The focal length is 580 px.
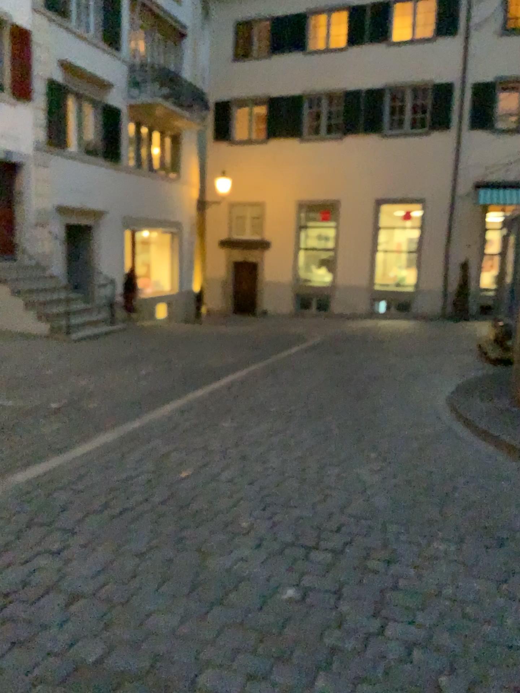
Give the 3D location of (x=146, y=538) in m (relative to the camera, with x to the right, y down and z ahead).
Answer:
(-0.56, 1.00, 2.92)

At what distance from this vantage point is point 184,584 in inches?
98.7

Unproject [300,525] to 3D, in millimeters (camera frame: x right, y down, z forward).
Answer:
(224, 1002, 3143)

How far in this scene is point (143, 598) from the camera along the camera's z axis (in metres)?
2.40

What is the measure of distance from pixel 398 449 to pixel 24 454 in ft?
9.03

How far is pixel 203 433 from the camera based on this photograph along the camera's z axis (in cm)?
483

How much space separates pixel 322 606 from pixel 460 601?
0.60 meters

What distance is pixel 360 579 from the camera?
261 centimetres

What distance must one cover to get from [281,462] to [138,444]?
1132mm

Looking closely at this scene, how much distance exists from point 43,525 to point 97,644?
1.08 meters

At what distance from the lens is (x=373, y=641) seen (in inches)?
85.5

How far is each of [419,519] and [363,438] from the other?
152 centimetres

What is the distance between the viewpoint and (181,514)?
3225 millimetres

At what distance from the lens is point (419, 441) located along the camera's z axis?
475 cm

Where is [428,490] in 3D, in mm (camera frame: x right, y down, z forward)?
(1074, 961, 3717)

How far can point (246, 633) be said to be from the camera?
218cm

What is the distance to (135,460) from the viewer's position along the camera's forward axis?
13.4ft
